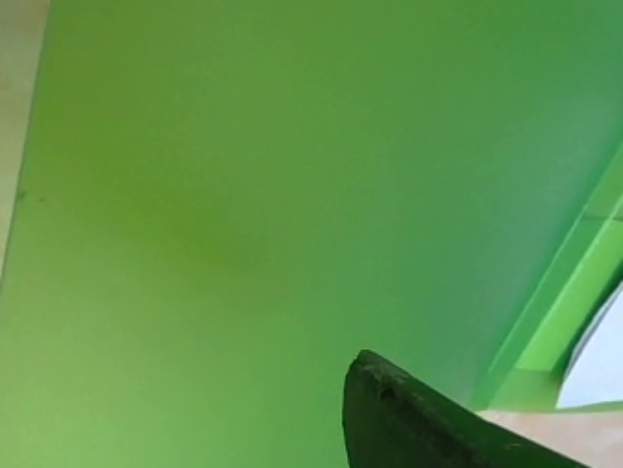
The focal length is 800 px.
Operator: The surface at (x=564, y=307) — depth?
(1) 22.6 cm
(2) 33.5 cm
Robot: 2
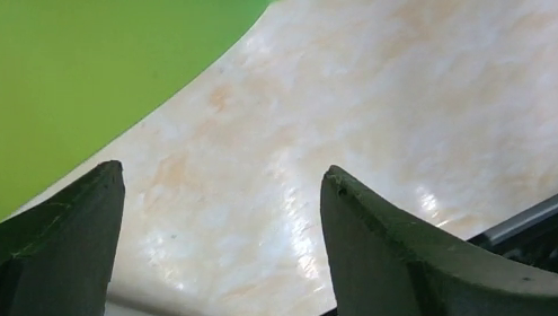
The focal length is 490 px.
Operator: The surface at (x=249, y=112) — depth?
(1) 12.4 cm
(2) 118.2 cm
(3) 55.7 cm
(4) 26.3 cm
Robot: 4
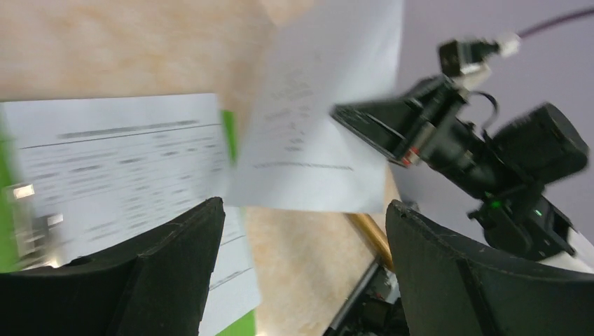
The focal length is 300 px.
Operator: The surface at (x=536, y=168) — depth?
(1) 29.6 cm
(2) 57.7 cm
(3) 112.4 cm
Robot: 1
